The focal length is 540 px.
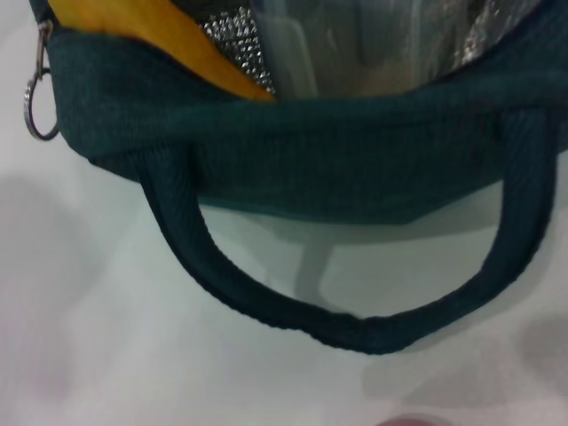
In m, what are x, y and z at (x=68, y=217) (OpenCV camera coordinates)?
(-0.148, 0.002, 0.363)

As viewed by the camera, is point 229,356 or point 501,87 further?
point 229,356

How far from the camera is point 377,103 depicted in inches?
6.49

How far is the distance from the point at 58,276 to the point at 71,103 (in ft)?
0.645

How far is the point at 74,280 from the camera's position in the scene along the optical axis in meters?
0.336

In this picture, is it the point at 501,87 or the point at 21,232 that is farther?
the point at 21,232

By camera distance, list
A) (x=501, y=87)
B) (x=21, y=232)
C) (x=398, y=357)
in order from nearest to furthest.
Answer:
(x=501, y=87), (x=398, y=357), (x=21, y=232)

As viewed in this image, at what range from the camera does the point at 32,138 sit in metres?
0.412

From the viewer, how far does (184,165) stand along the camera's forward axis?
0.561 ft

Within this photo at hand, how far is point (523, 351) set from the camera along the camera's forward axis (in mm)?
261

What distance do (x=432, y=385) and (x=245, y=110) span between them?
17.1 cm

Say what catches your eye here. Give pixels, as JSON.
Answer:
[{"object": "lunch box", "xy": [355, 43]}, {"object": "banana", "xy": [151, 36]}]

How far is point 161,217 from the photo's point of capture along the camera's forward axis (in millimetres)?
179

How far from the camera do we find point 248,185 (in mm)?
187

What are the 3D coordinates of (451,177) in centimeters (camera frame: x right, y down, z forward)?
(5.6, -1.3, 18.9)

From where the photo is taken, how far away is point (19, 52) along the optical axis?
0.472m

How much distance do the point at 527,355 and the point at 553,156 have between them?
0.129 m
